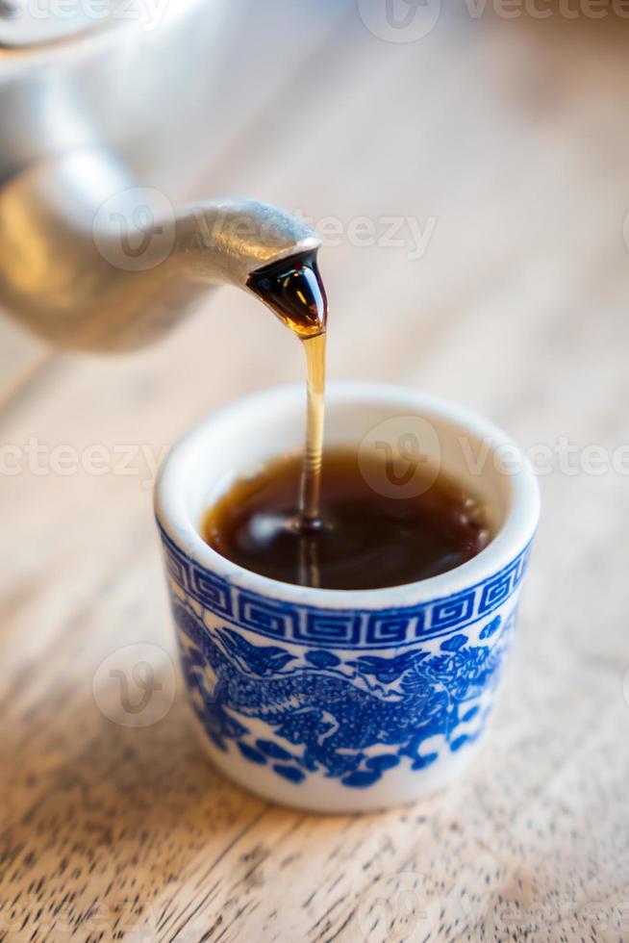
How much greater is the camera distance to the spot at pixel x=220, y=488 than to the blue and white porcelain cup seen at x=342, y=646? I need it in mm. Roughly is fine. Digits only.
33
How much greater is the camera distance to the spot at pixel x=567, y=561 than to the spot at pixel x=290, y=770? I need it in mm. Roughly is fine. Digits only.
50
In this photo, does the cup rim lie less than 93 mm from the point the shot was taken from?
No.
depth of the spot at pixel x=291, y=673
I need it in mm. Roughly is fine. Digits only.
205
